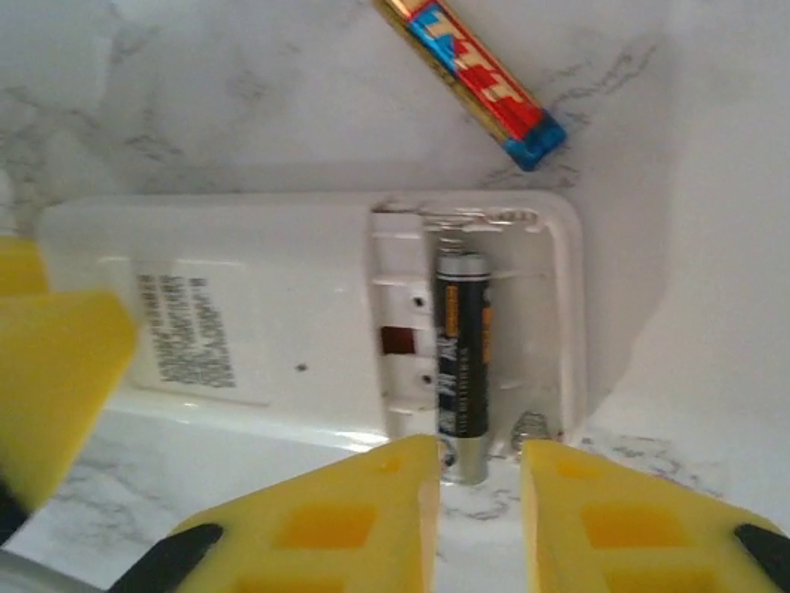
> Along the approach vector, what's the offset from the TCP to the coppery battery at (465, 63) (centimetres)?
3.3 centimetres
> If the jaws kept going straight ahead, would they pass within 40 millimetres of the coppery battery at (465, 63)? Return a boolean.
false
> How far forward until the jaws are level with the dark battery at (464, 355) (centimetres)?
1.8 centimetres
